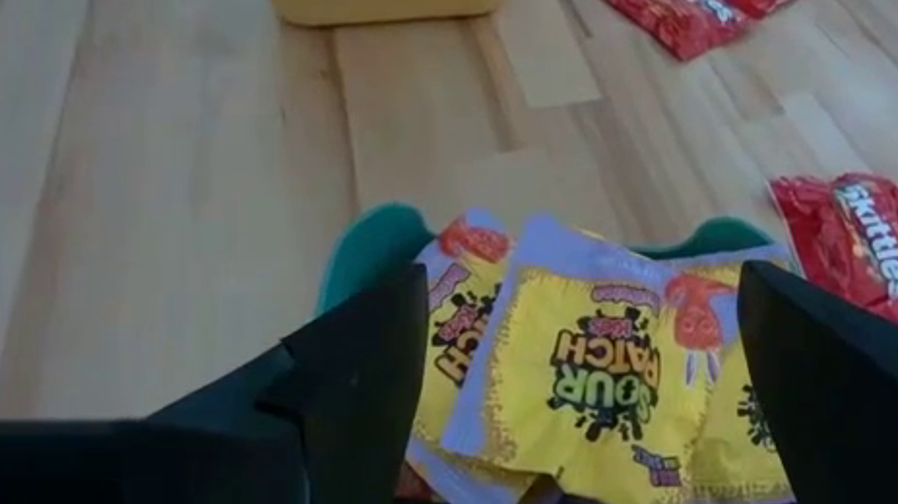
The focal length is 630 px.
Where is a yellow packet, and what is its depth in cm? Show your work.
Location: (578, 409)
Edge pixels: (558, 485), (641, 256)
Size in the image = √((641 − 558)² + (485 − 256)²) = 244 px
True size ≈ 7.6 cm
Distance from the camera = focal length × true size ÷ size in the image = 630 × 7.6 ÷ 244 = 19.6 cm
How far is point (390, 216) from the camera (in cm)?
21.7
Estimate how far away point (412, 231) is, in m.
0.224
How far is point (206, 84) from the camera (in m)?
0.328
